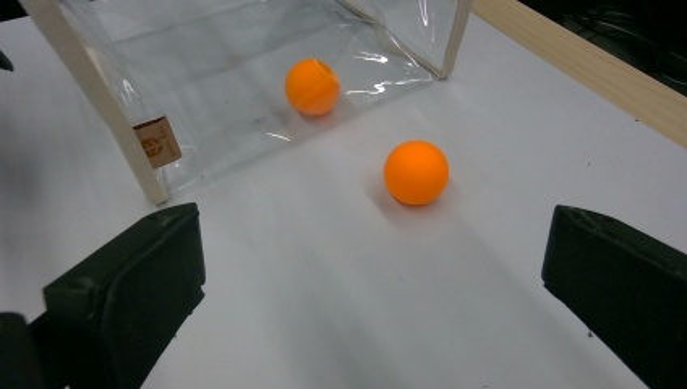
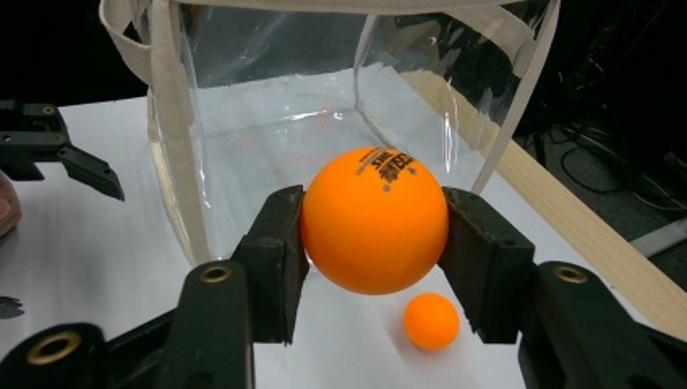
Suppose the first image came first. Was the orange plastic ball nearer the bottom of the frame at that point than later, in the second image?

No.

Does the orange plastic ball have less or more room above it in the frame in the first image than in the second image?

Less.

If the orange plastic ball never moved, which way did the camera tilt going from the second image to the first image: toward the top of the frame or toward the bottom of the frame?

Toward the bottom of the frame.

